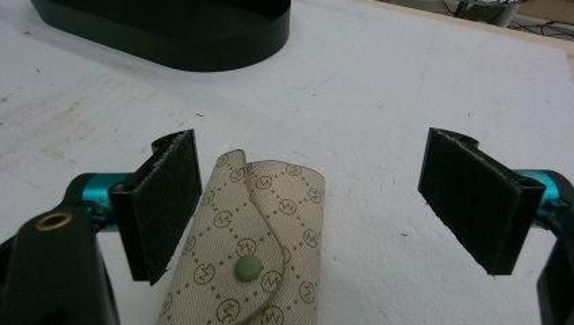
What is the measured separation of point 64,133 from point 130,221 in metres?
0.178

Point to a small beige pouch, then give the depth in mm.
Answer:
(249, 249), 120 mm

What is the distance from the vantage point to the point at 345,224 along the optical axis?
16.1 cm

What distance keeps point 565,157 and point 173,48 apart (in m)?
0.298

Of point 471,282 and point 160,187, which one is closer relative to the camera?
point 160,187

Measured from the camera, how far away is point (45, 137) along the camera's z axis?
19.7cm

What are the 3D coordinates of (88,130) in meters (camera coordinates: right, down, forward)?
(-0.137, -0.022, 0.202)

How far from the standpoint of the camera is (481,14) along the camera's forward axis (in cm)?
173.6

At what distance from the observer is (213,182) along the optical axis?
0.481ft

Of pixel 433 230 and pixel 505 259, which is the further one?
pixel 433 230

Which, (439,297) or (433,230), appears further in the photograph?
(433,230)

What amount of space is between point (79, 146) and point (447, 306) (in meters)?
0.231

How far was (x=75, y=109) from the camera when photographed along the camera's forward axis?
21.6 cm

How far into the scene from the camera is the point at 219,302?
106 millimetres

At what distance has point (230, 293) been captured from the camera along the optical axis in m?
0.109

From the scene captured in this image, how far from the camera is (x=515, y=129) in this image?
0.217 metres

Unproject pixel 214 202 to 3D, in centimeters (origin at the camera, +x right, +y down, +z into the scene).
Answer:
(-3.3, 1.9, 13.5)

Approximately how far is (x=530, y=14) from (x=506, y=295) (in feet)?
7.586
